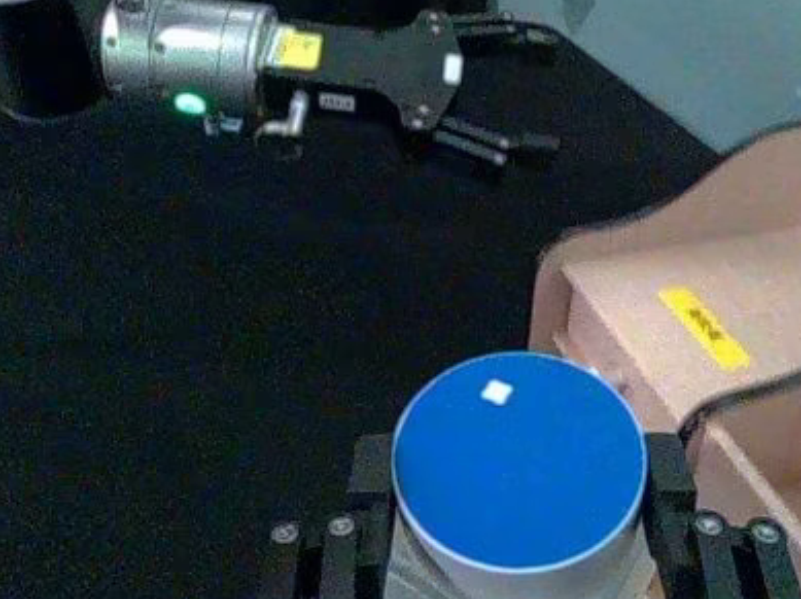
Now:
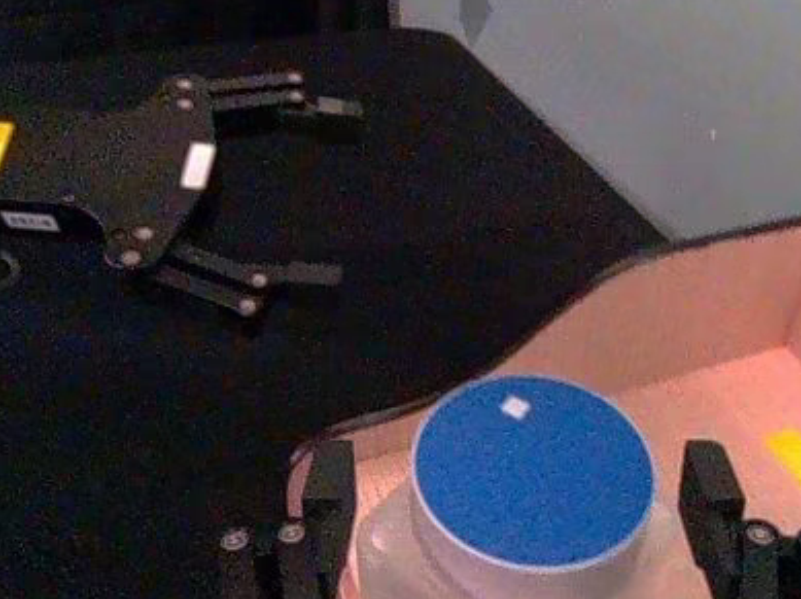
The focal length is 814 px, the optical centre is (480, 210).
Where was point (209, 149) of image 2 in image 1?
[458, 58]
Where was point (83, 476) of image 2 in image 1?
[332, 311]
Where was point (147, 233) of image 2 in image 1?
[425, 109]
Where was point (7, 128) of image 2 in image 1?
[318, 38]
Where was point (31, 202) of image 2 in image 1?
[344, 86]
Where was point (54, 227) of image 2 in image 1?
[351, 107]
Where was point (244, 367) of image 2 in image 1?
[434, 251]
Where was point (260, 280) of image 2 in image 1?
[504, 144]
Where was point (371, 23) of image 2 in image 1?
hidden
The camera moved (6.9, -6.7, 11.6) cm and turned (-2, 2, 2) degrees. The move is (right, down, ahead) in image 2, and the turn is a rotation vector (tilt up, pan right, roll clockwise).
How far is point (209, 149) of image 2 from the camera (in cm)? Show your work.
In image 1: (458, 58)
Lens distortion: small
Corrected for the turn = (458, 58) rotated by (2, -2, -2) degrees = (423, 29)
Shift in x = 423 − 209 = 214 px
Pixels from centre = 423 − 480 = -57 px
Depth = (focal length × move right − pixels from centre × move ahead) ÷ shift = (814 × 6.9 − (-57) × 11.6) ÷ 214 = (5616.6 − (-661.2)) ÷ 214 = 6277.8 ÷ 214 = 29.3 cm
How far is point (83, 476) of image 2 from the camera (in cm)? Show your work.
In image 1: (332, 311)
Lens distortion: small
Corrected for the turn = (332, 311) rotated by (2, -2, -2) degrees = (306, 288)
Shift in x = 306 − 83 = 223 px
Pixels from centre = 306 − 480 = -174 px
Depth = (focal length × move right − pixels from centre × move ahead) ÷ shift = (814 × 6.9 − (-174) × 11.6) ÷ 223 = (5616.6 − (-2018.4)) ÷ 223 = 7635 ÷ 223 = 34.2 cm
